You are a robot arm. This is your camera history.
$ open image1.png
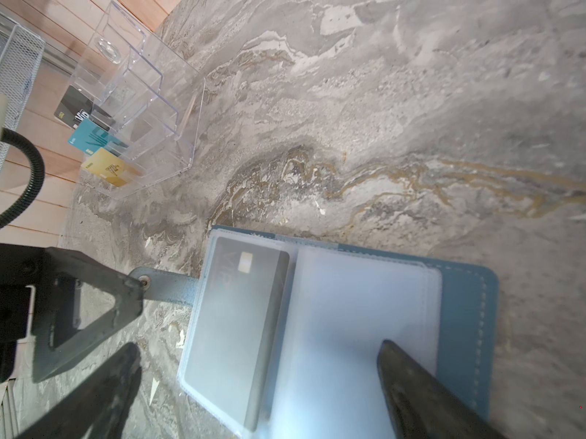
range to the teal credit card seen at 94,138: 10.9 in
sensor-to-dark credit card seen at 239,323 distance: 5.4 in
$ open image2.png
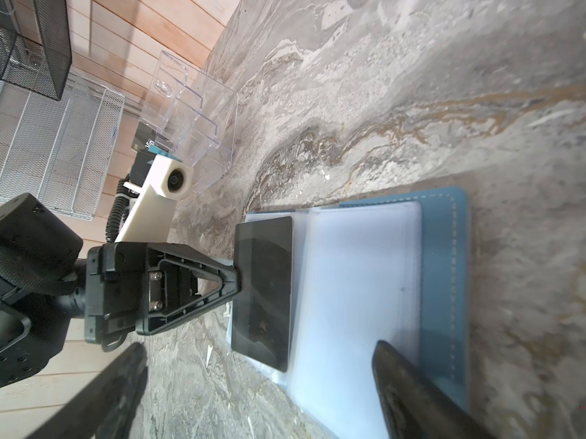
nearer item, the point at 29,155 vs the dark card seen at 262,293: the dark card seen at 262,293
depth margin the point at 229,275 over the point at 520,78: 3.0 in
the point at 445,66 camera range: 4.7 in
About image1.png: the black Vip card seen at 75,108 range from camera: 10.4 in
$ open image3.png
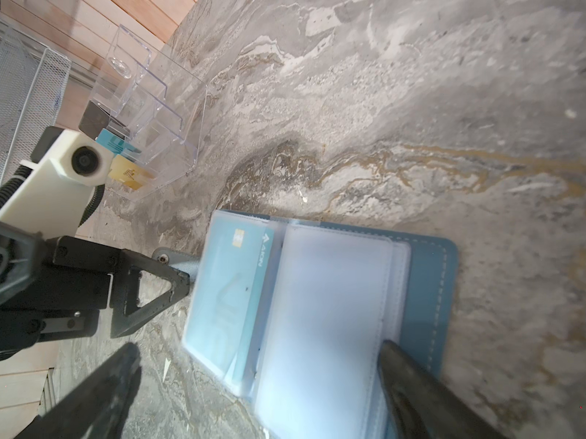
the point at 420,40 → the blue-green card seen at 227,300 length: 6.7 in
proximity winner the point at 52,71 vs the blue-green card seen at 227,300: the blue-green card seen at 227,300
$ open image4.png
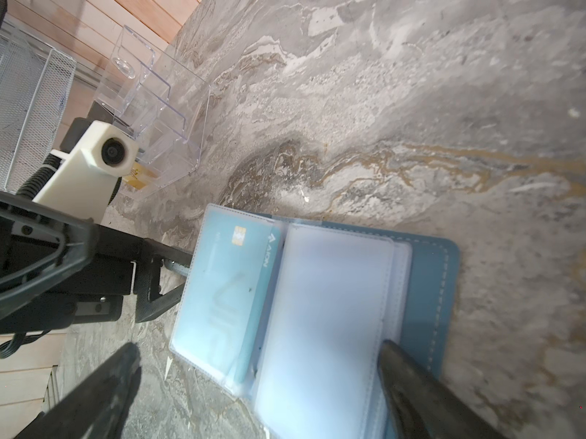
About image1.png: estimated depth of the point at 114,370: 2.8 in
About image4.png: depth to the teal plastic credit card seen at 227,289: 6.1 in
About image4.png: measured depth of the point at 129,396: 3.1 in
